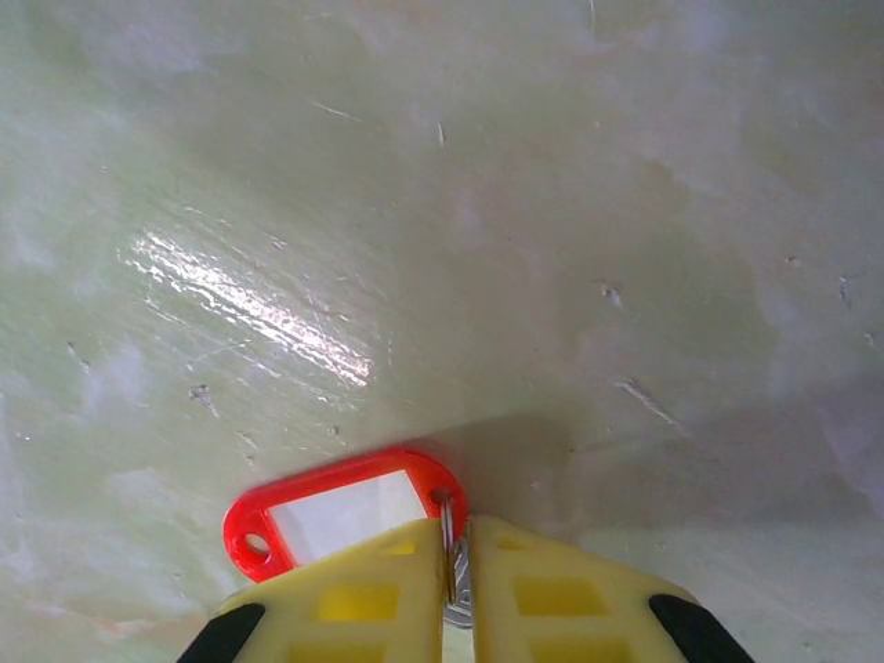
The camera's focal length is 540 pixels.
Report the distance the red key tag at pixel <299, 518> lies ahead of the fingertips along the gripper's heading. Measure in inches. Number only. 0.4
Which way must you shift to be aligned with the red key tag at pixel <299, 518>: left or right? left
